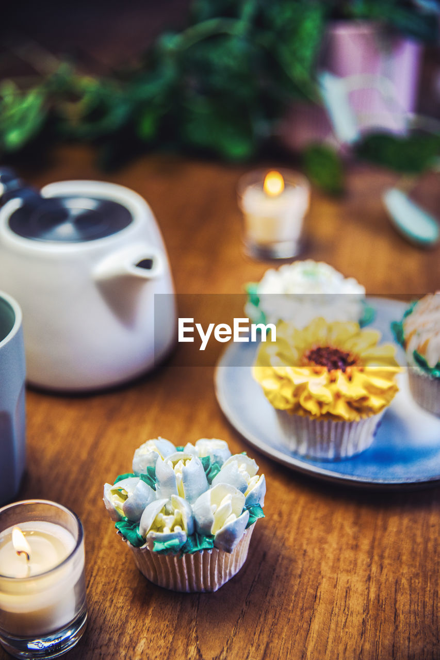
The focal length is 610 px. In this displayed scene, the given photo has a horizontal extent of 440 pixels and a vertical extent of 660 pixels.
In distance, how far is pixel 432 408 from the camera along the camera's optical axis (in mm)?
530

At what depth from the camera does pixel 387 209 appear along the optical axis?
35.9 inches

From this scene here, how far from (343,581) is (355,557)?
24 mm

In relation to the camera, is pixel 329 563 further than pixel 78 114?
No

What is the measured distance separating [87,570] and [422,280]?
53cm

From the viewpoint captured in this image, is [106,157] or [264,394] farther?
[106,157]

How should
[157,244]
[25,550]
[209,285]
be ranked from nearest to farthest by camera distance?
1. [25,550]
2. [157,244]
3. [209,285]

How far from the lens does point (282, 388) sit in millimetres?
469

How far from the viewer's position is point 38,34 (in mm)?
1625

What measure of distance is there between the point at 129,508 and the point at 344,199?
0.71 m

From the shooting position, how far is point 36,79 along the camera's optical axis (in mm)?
1247

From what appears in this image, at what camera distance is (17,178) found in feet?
2.04

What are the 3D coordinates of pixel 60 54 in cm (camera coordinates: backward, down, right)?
(-145, -65, -38)

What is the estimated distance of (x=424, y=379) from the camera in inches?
20.4

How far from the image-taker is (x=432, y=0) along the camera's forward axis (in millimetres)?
955

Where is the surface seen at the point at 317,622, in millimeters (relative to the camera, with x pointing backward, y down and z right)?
(-389, 187, 62)

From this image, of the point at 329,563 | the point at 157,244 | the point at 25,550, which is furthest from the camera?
the point at 157,244

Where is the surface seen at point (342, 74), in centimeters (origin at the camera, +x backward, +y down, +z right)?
(-95, -40, 19)

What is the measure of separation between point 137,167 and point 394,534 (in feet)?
2.65

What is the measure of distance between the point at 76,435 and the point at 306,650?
0.89ft

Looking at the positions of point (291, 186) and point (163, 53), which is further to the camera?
point (163, 53)

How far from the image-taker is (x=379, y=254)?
0.82m

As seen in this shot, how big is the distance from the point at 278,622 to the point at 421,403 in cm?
24
